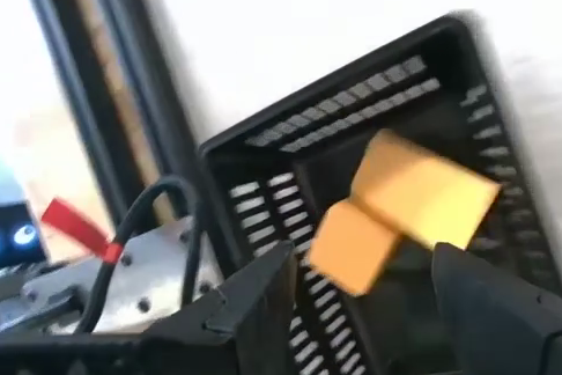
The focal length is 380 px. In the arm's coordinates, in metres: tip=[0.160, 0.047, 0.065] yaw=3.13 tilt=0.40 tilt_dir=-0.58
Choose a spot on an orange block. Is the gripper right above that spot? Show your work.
Orange block: pixel (412, 206)
Going straight down, the gripper lands at: (391, 228)
Error right in the picture ≈ 0.008 m
Error up in the picture ≈ 0.009 m
Picture right, in the arm's axes = (cos(yaw), sin(yaw)) = (cos(3.13), sin(3.13)) = (-1.000, 0.012)
Picture up, in the arm's axes = (-sin(yaw), cos(yaw)) = (-0.012, -1.000)
Move = error right · picture right + error up · picture up = 0.008 · (-1.000, 0.012) + 0.009 · (-0.012, -1.000) = (-0.008, -0.009) m
New position = tip + move = (0.160, 0.047) + (-0.008, -0.009) = (0.152, 0.038) m
Length of the move = √((-0.008)² + (-0.009)²) = 0.012 m
Lined up (within 0.02 m)? 0.012 < 0.02, so yes
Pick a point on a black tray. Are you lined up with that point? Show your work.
Black tray: pixel (307, 154)
Going straight down, the gripper lands at: (391, 228)
Error right in the picture ≈ -0.048 m
Error up in the picture ≈ 0.026 m
Picture right, in the arm's axes = (cos(yaw), sin(yaw)) = (cos(3.13), sin(3.13)) = (-1.000, 0.012)
Picture up, in the arm's axes = (-sin(yaw), cos(yaw)) = (-0.012, -1.000)
Move = error right · picture right + error up · picture up = -0.048 · (-1.000, 0.012) + 0.026 · (-0.012, -1.000) = (0.048, -0.027) m
New position = tip + move = (0.160, 0.047) + (0.048, -0.027) = (0.208, 0.020) m
Length of the move = √(0.048² + (-0.027)²) = 0.055 m
Lined up (within 0.02 m)? 0.055 ≥ 0.02, so no
